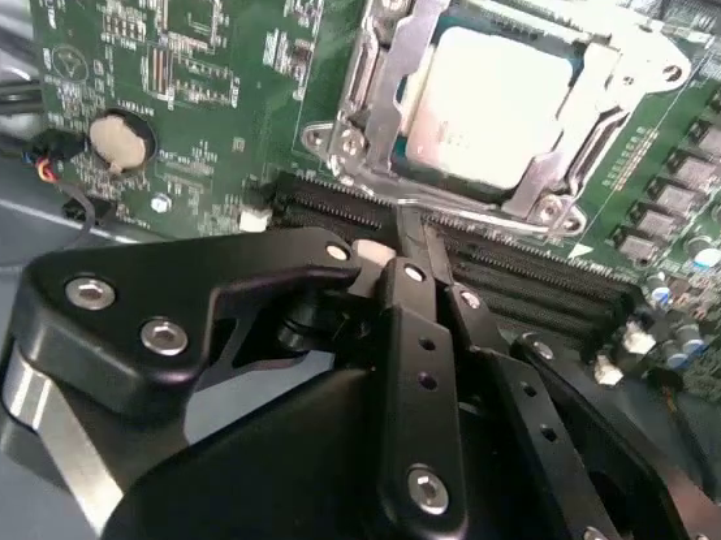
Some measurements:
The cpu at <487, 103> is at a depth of 15.1 centimeters.
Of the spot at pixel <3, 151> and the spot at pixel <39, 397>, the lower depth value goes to the spot at pixel <39, 397>.
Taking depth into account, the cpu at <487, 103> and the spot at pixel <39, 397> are 13.2 centimeters apart.
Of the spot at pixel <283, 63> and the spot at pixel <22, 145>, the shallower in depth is the spot at pixel <283, 63>.
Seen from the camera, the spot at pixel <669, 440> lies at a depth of 20.5 centimeters.
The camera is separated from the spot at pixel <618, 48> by 14.0 centimeters.
